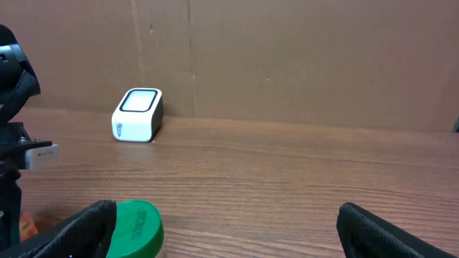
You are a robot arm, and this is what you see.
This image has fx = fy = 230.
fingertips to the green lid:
117 millimetres
